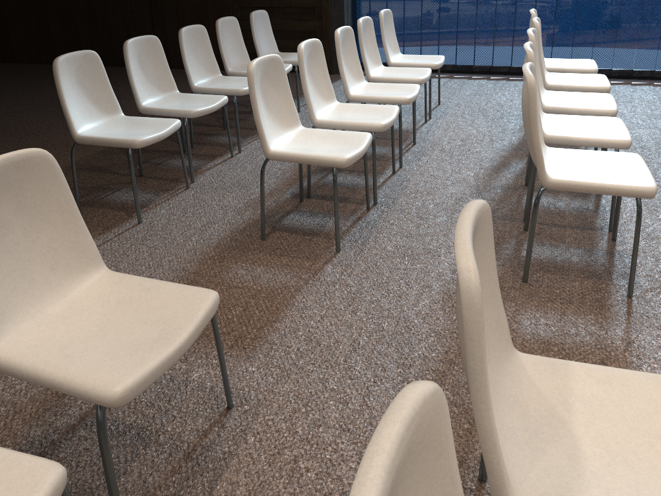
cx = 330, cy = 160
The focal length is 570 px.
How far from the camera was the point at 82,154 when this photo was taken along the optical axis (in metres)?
4.31

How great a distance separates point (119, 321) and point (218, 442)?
50 cm

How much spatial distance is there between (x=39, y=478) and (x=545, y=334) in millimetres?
1731

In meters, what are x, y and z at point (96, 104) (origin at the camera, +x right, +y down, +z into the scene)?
(-1.39, -0.33, 3.37)

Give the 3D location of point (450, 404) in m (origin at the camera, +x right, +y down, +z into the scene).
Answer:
(0.39, 0.78, 1.82)

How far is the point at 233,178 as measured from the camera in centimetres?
374

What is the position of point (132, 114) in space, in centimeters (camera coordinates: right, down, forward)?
(-189, -44, 539)

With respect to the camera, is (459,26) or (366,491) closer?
(366,491)

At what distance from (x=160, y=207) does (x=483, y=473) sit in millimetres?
2365

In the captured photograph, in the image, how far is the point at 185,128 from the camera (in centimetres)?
359

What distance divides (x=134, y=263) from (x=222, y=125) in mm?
2346

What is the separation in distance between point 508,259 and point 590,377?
142 centimetres

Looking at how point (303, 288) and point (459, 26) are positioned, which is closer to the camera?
point (303, 288)

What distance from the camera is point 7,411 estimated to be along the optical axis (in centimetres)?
185

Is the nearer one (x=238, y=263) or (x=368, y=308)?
(x=368, y=308)

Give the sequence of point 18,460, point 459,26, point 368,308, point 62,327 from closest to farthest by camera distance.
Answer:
point 18,460 < point 62,327 < point 368,308 < point 459,26

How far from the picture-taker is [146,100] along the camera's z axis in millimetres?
3789

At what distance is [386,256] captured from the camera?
272 cm

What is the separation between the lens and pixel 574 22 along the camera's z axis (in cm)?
603

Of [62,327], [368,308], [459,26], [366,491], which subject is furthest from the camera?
[459,26]

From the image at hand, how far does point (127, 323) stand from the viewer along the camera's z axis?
5.02ft

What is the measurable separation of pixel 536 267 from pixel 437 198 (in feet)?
2.82

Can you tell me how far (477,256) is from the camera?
1.17 meters
